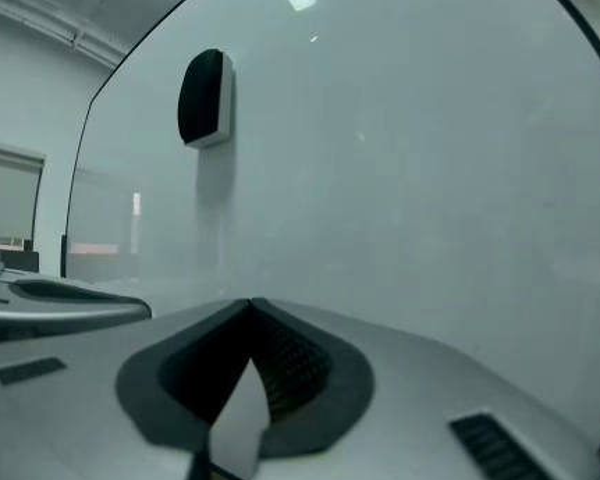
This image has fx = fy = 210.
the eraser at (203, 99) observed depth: 15.1 centimetres
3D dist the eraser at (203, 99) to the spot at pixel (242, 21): 15.6 centimetres
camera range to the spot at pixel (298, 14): 15.1 centimetres
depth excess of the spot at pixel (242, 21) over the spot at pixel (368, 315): 2.9 centimetres
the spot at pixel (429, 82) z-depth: 12.2 centimetres
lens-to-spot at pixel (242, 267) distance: 18.1 centimetres
